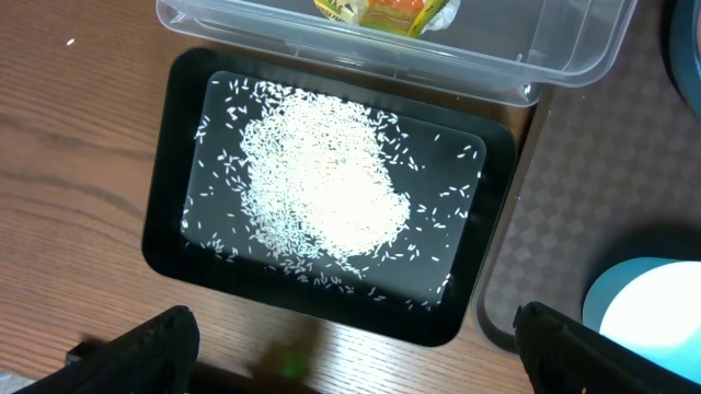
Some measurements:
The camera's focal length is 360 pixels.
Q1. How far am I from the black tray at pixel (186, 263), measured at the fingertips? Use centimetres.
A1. 27.6 centimetres

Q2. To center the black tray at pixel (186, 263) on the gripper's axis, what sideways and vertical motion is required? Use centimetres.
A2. 15.2 centimetres to the left, 12.5 centimetres down

